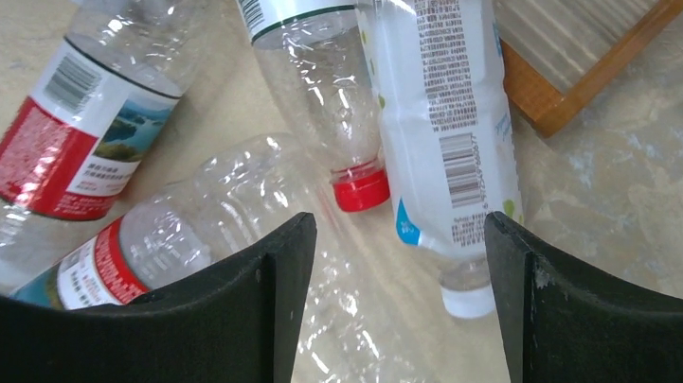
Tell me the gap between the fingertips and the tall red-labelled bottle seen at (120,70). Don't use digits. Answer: Seventeen centimetres
